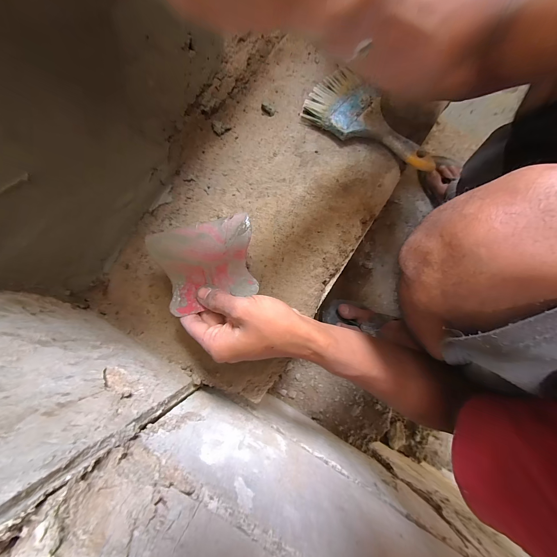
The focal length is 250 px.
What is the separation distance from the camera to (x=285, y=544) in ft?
0.570

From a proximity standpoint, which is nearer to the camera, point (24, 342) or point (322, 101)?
point (24, 342)

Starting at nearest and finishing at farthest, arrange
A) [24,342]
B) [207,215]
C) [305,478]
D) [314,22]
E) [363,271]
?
[314,22], [24,342], [305,478], [207,215], [363,271]

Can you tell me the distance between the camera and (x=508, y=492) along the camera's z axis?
8.58 inches

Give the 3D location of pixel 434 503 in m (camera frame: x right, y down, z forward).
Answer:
(0.284, 0.411, 0.459)

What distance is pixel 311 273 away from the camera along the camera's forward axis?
0.351 meters

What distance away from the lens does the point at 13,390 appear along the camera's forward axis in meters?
0.139

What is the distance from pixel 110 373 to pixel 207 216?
228 millimetres

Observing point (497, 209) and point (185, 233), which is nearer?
point (497, 209)

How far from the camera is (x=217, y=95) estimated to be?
366mm

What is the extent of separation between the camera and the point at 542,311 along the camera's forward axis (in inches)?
6.58

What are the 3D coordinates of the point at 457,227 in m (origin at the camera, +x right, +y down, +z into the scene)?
(0.132, -0.037, 0.186)

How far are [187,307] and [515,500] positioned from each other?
0.345m

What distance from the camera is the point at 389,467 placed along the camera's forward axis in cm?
51.5

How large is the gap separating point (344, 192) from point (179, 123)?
248mm

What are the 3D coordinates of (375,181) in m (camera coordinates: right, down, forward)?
(0.149, -0.149, 0.386)

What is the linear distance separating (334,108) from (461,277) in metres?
0.329

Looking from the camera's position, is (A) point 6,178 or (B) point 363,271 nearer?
(A) point 6,178

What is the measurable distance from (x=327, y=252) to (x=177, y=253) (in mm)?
199

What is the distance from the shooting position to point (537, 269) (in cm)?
15.8

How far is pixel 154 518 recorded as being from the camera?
5.59 inches

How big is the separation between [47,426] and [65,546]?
54mm

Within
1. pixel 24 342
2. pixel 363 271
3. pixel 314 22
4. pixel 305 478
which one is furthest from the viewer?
pixel 363 271
